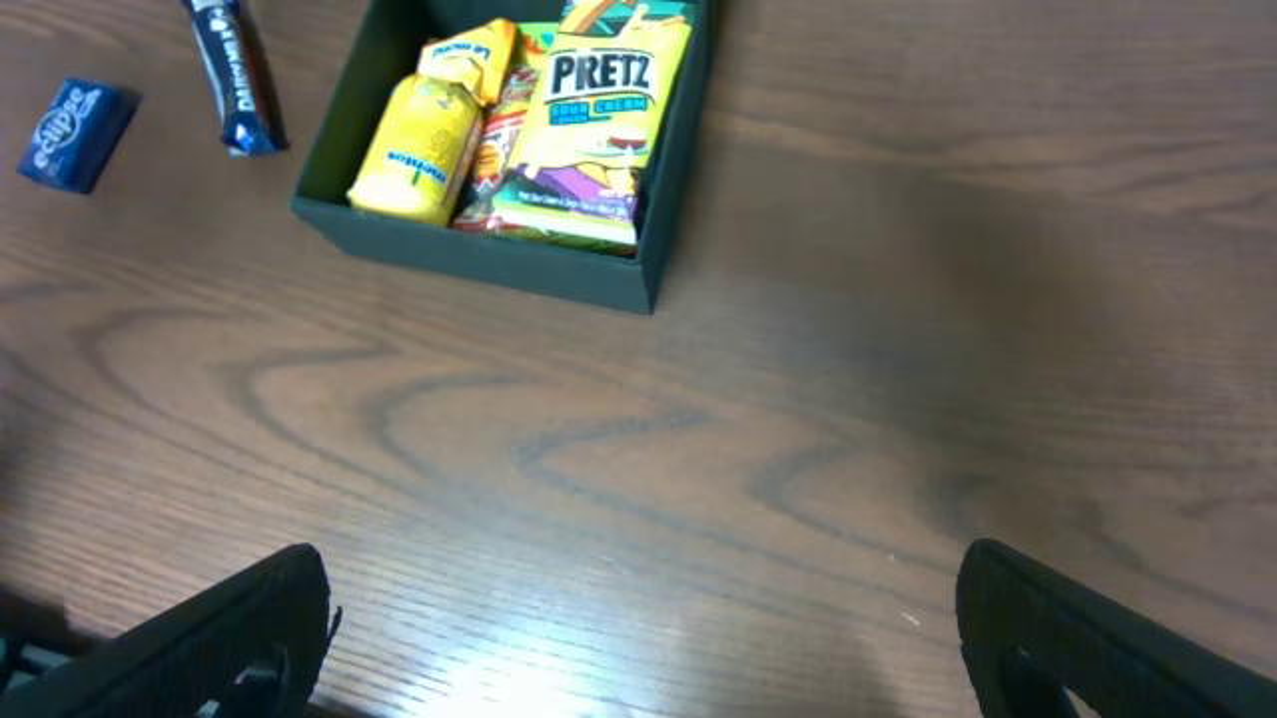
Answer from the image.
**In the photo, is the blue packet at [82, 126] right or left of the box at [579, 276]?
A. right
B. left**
B

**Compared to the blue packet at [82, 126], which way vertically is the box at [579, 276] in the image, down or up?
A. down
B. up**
A

